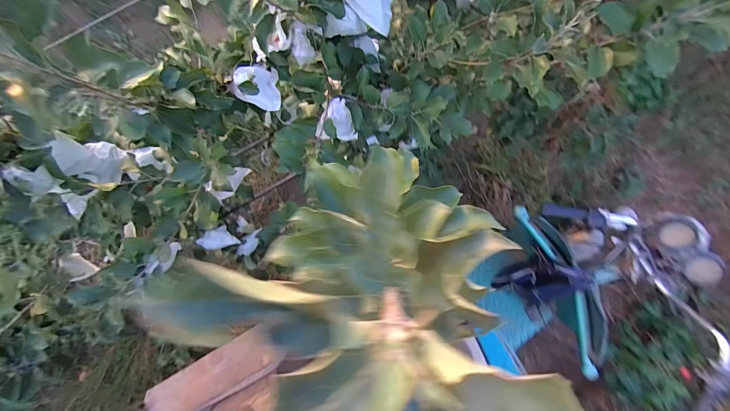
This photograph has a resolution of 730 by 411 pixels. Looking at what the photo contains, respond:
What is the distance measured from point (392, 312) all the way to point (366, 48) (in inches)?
33.95

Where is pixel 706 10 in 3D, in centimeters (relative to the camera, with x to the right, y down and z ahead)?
(57.7, -33.0, 56.7)

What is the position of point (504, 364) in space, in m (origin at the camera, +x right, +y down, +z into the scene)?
(0.511, 0.581, 1.229)

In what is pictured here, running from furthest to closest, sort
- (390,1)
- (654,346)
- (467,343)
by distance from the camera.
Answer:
(654,346)
(467,343)
(390,1)

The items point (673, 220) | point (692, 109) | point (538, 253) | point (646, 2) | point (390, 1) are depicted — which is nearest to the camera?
point (646, 2)

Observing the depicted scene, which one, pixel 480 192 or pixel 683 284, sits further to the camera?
pixel 480 192

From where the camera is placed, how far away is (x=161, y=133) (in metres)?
0.707

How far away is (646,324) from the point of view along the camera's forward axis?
173.3cm

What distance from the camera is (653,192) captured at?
72.27 inches

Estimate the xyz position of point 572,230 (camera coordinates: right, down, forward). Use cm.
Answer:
(106.9, 13.0, 173.1)

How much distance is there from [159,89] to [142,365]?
1640mm

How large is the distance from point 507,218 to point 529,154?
350mm

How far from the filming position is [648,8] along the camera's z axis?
651 millimetres

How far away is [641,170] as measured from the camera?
1822mm

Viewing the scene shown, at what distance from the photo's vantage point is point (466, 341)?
126.4 cm

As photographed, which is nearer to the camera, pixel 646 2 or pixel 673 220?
pixel 646 2

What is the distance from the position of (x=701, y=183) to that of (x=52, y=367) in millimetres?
3516

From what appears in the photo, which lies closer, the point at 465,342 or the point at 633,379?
the point at 465,342

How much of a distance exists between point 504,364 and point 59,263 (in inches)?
59.85

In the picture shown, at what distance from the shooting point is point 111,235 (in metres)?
1.005

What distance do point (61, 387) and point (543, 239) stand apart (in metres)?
2.456

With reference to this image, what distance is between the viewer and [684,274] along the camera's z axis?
1.053 metres

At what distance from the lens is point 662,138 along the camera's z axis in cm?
178.9
